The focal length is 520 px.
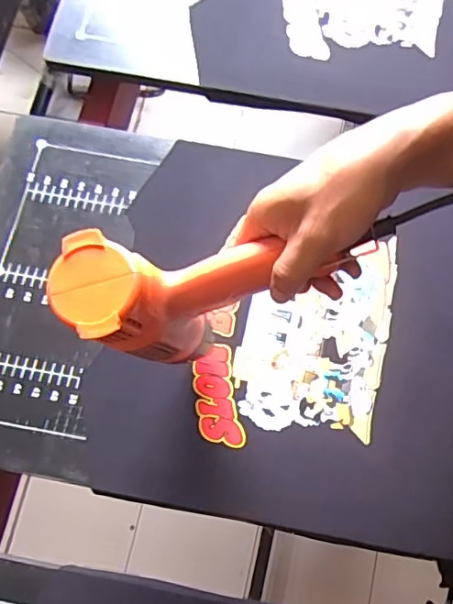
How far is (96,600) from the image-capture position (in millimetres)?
492

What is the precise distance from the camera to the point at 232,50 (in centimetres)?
68.1

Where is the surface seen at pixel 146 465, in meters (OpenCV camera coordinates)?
(-0.076, 0.170, 0.534)

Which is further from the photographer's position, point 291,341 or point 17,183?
point 17,183

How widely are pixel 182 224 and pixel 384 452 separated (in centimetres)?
34.1

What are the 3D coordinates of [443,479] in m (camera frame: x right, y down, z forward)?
(0.217, 0.180, 0.477)

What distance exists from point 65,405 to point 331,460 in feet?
0.927

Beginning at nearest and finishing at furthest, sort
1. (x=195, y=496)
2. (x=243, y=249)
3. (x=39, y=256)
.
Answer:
(x=243, y=249)
(x=195, y=496)
(x=39, y=256)

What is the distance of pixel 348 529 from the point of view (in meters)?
0.481

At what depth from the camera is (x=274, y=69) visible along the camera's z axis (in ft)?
2.208

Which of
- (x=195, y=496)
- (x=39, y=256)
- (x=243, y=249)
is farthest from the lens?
(x=39, y=256)

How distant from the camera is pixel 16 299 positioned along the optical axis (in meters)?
0.626

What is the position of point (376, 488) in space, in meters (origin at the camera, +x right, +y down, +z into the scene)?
(0.152, 0.190, 0.488)

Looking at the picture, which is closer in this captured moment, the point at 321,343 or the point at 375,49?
the point at 321,343

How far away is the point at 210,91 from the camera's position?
0.690 m

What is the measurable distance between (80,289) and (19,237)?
342 mm

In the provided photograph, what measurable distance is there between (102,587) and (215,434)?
176mm

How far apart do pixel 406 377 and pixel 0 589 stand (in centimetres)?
45.2

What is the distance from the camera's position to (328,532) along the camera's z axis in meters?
0.485

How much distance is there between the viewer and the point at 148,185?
2.104 ft

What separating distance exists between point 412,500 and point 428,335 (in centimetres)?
17.4

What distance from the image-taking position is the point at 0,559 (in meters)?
0.531
